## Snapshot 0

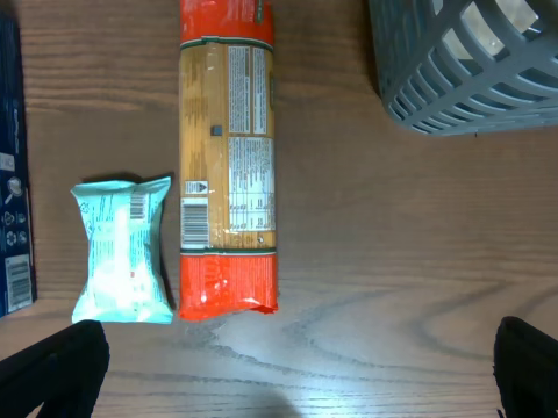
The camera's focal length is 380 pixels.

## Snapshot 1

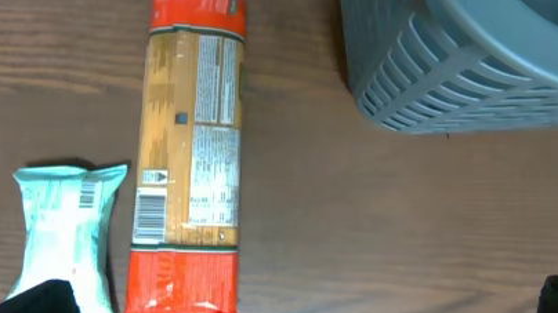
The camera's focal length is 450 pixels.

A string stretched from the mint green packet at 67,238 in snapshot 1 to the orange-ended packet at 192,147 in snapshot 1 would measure 115 millimeters.
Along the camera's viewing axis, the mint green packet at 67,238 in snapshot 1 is 341 millimeters out.
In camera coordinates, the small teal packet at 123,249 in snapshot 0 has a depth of 318 millimeters.
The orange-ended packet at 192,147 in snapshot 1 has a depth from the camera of 361 millimeters.
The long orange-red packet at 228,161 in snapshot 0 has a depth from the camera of 320 millimeters.
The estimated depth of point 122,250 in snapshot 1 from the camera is 375 millimeters.
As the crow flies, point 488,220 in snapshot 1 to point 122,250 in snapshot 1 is 324 millimeters.
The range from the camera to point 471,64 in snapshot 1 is 191 millimeters.
